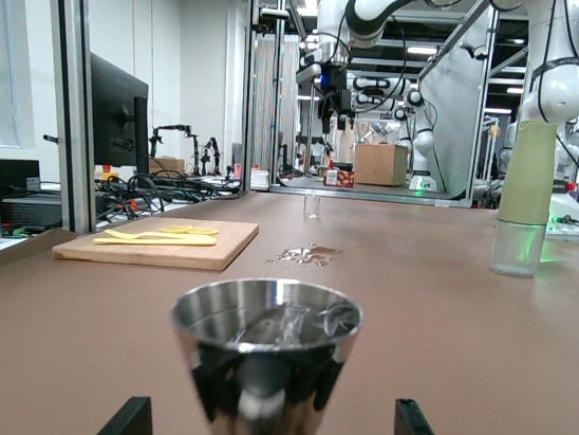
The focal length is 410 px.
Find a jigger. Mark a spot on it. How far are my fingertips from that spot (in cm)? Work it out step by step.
Where the fingertips would meet: pixel (275, 406), depth ≈ 16.4 cm
Jigger: pixel (277, 337), depth ≈ 14.6 cm
Forward = object depth - fingertip depth = 14.6 - 16.4 = -1.8 cm
Right of the fingertips ≈ 0.2 cm
Down from the fingertips ≈ -3.2 cm
Total distance = √(forward² + right² + down²) = √((-1.8)² + 0.2² + (-3.2)²) = 3.7 cm
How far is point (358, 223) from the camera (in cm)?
110.4
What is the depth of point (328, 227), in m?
1.002
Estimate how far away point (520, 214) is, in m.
0.613
